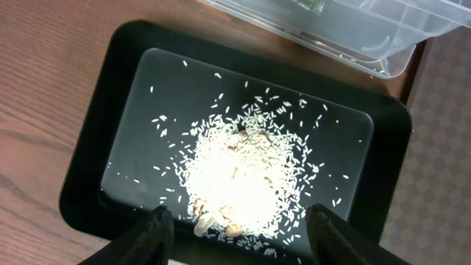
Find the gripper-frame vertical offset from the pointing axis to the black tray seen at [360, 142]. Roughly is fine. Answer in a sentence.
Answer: Shift 4 centimetres down.
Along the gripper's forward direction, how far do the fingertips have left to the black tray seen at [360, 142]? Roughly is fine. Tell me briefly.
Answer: Approximately 14 centimetres.
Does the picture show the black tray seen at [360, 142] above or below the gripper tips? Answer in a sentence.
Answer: The black tray seen at [360, 142] appears above the gripper tips in the picture.
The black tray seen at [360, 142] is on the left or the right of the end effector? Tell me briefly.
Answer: Right, no doubt.
